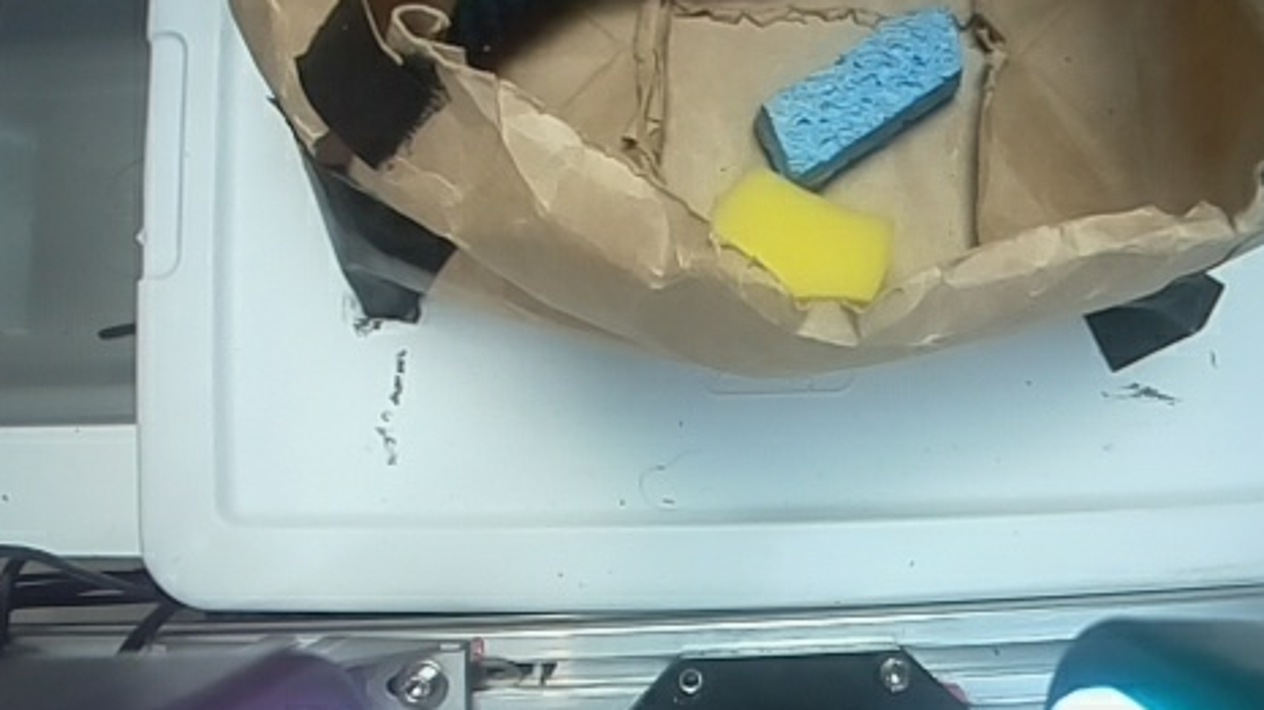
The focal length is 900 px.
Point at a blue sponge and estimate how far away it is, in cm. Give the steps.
Location: (898, 77)
Opposite edges: (772, 158), (955, 36)
Size in pixels = sqrt((955 - 772)^2 + (158 - 36)^2) = 220 px
Actual size ≈ 6.8 cm
Depth = focal length * actual size / size in pixels = 900 * 6.8 / 220 = 27.8 cm
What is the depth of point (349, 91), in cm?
17.1
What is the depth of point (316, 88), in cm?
17.5
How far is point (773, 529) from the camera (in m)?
0.282
